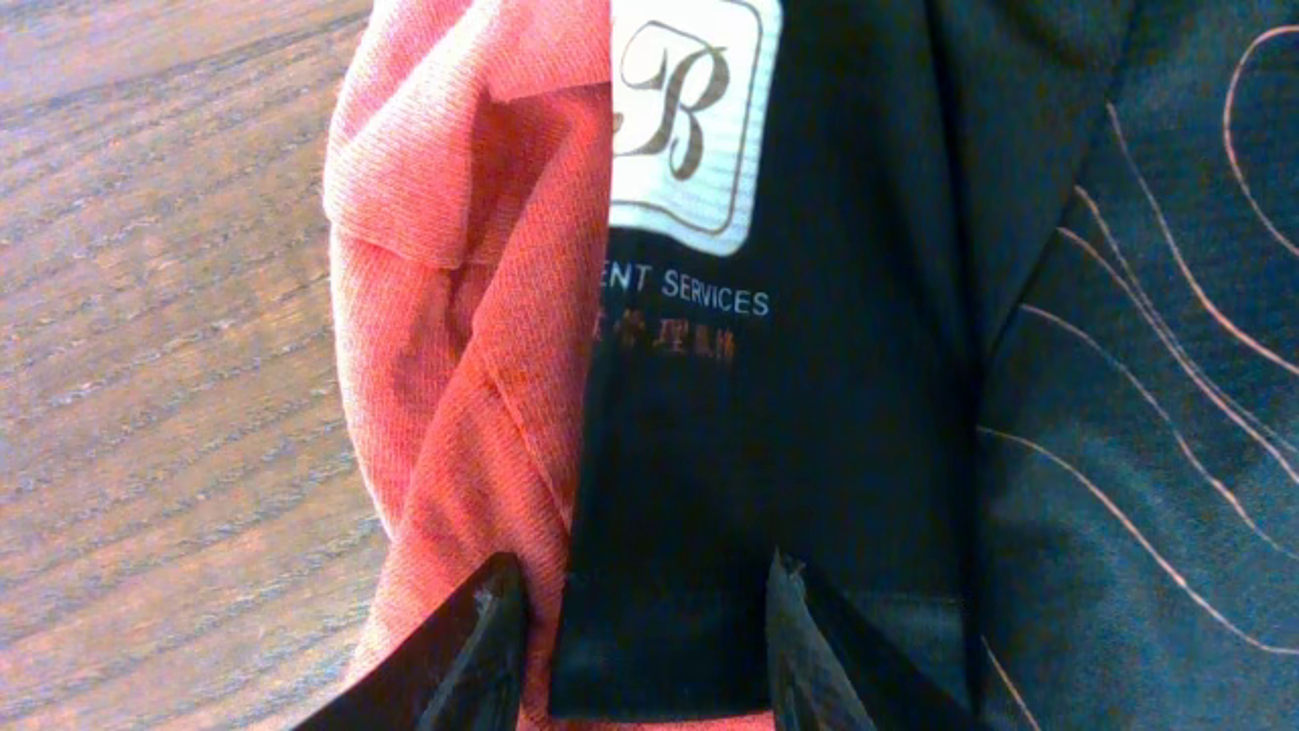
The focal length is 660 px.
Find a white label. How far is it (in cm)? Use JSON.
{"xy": [693, 51], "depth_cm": 8.4}
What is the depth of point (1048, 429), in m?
0.086
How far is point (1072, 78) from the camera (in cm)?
8.3
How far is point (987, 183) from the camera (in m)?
0.086
